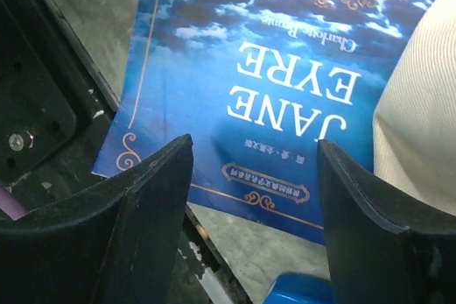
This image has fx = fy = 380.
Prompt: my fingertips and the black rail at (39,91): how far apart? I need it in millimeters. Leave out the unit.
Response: 138

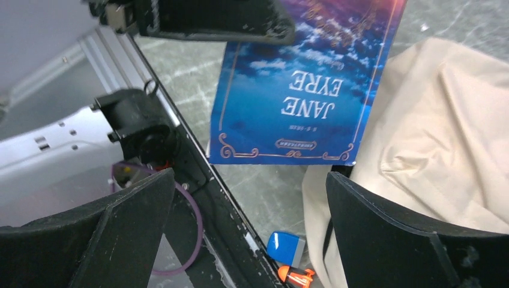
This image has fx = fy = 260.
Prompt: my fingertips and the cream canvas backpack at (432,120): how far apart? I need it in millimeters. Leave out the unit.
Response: 299

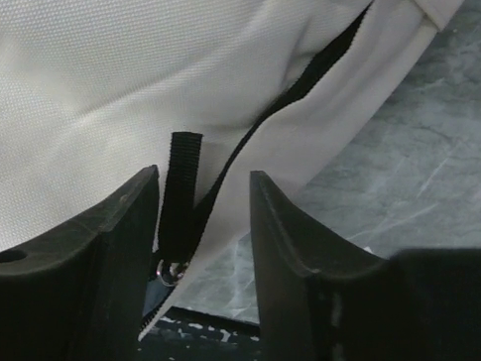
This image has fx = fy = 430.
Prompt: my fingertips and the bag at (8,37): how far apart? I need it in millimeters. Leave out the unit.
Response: 78

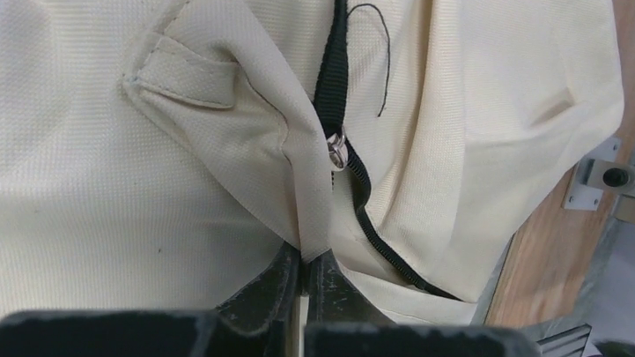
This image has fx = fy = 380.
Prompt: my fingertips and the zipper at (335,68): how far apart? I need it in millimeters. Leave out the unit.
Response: 67

